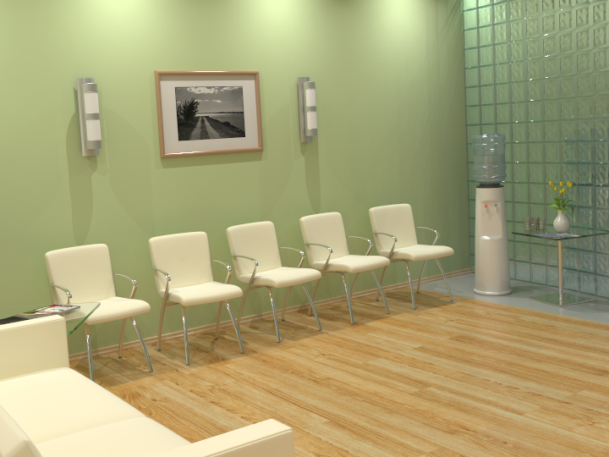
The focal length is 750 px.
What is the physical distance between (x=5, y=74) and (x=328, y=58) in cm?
297

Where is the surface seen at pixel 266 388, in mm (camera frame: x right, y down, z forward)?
(-245, 1026, 4856)

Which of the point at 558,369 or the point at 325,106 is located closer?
the point at 558,369

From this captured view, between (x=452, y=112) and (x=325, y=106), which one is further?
(x=452, y=112)

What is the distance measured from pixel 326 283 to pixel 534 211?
7.23 ft

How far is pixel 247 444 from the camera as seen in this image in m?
2.17

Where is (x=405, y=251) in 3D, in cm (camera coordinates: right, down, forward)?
(90, 21, 682)

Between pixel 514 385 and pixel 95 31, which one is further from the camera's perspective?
pixel 95 31

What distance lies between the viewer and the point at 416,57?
25.0 ft

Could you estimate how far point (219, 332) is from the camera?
6287 mm

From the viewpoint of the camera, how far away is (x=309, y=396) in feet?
15.3

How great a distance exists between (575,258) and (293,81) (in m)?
3.10

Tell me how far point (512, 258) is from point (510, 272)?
0.48 ft

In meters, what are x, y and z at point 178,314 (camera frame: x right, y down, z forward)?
(-1.04, 0.71, 6.16)

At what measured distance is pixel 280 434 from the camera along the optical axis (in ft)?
7.35

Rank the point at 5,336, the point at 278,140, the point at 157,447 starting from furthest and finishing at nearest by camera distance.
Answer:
the point at 278,140 > the point at 5,336 > the point at 157,447

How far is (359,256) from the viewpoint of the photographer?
6.74 metres

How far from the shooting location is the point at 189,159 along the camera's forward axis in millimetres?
6121

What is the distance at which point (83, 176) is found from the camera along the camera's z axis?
5.57m

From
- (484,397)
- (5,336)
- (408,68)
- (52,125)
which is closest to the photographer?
(5,336)

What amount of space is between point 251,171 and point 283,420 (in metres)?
2.73

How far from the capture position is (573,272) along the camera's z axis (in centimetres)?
721

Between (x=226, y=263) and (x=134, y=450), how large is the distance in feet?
10.4
